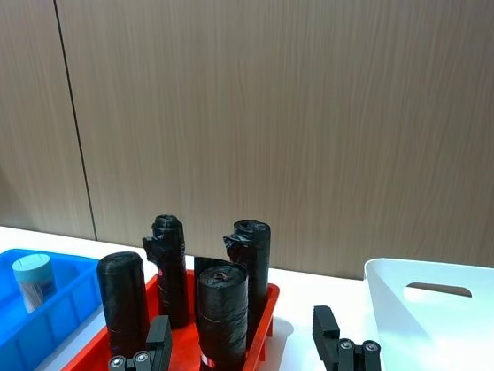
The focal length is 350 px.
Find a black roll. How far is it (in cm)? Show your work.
Location: (120, 269)
Opposite edges: (104, 307), (146, 302)
Size in pixels = √((146 − 104)² + (307 − 302)²) = 42 px
Real size ≈ 4.2 cm
Distance = focal length × real size ÷ size in pixels = 350 × 4.2 ÷ 42 = 35.0 cm
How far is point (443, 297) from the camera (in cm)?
44.3
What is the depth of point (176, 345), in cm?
46.7
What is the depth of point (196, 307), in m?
0.339
